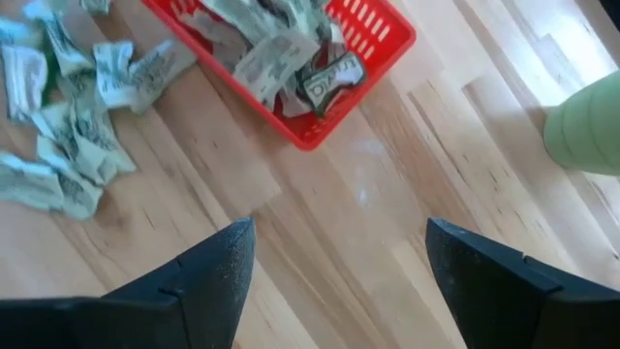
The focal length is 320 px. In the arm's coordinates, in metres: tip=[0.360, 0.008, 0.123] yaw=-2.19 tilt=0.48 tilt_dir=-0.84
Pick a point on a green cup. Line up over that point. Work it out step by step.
Green cup: pixel (582, 127)
Where the gripper would land: (308, 218)
Gap right in the picture: about 0.209 m
Gap up in the picture: about 0.070 m
Picture right, in the arm's axes = (cos(yaw), sin(yaw)) = (cos(-2.19), sin(-2.19)) = (-0.580, -0.814)
Picture up, in the arm's axes = (-sin(yaw), cos(yaw)) = (0.814, -0.580)
Move = gap right * picture right + gap up * picture up = 0.209 * (-0.580, -0.814) + 0.070 * (0.814, -0.580) = (-0.064, -0.211) m
Target = tip + move = (0.360, 0.008) + (-0.064, -0.211) = (0.296, -0.203) m
Length of the move = sqrt((-0.064)^2 + (-0.211)^2) = 0.220 m
Lined up before moving (within 0.02 m)? 0.220 >= 0.02, so no
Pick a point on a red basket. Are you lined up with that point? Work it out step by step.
Red basket: pixel (380, 33)
Where the gripper would land: (308, 218)
Gap right in the picture: about 0.047 m
Gap up in the picture: about 0.133 m
Picture right, in the arm's axes = (cos(yaw), sin(yaw)) = (cos(-2.19), sin(-2.19)) = (-0.580, -0.814)
Picture up, in the arm's axes = (-sin(yaw), cos(yaw)) = (0.814, -0.580)
Move = gap right * picture right + gap up * picture up = 0.047 * (-0.580, -0.814) + 0.133 * (0.814, -0.580) = (0.081, -0.115) m
Target = tip + move = (0.360, 0.008) + (0.081, -0.115) = (0.441, -0.107) m
Length of the move = sqrt(0.081^2 + (-0.115)^2) = 0.141 m
Lined up (within 0.02 m)? 0.141 >= 0.02, so no
